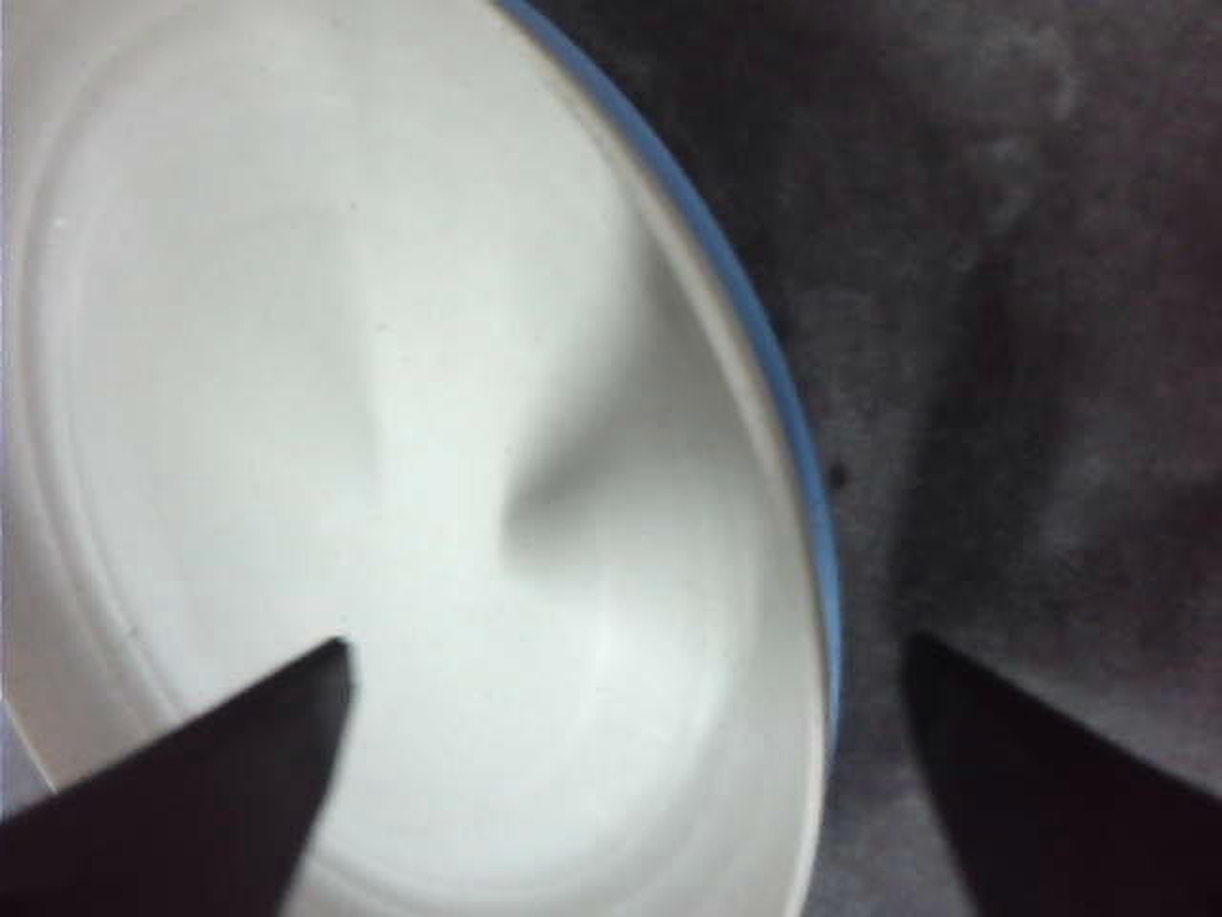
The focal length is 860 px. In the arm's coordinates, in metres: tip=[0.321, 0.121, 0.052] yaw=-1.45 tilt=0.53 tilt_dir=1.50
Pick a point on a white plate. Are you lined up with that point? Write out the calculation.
White plate: at (287, 383)
Spot straight below the gripper: (674, 626)
Gap right in the picture ≈ -0.084 m
Gap up in the picture ≈ 0.029 m
Picture right, in the arm's axes = (cos(yaw), sin(yaw)) = (cos(-1.45), sin(-1.45)) = (0.121, -0.993)
Picture up, in the arm's axes = (-sin(yaw), cos(yaw)) = (0.993, 0.121)
Move = gap right × picture right + gap up × picture up = -0.084 × (0.121, -0.993) + 0.029 × (0.993, 0.121) = (0.019, 0.087) m
New position = tip + move = (0.321, 0.121) + (0.019, 0.087) = (0.340, 0.208) m
Distance to move = √(0.019² + 0.087²) = 0.089 m
Lined up (within 0.02 m)? 0.089 ≥ 0.02, so no
